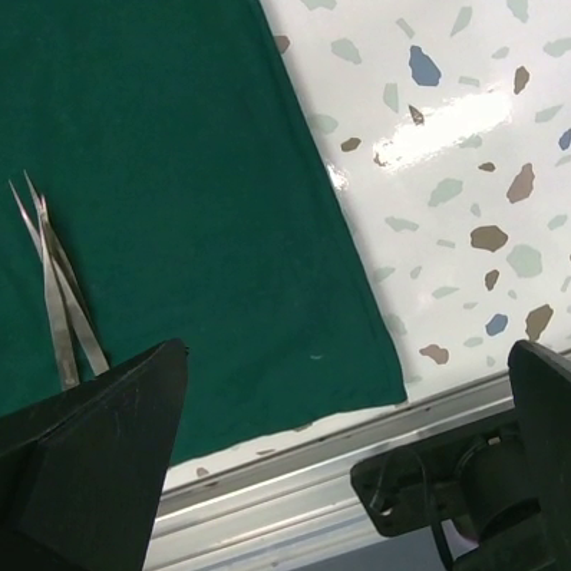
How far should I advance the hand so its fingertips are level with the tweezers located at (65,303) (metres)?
0.110
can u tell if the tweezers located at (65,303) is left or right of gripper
left
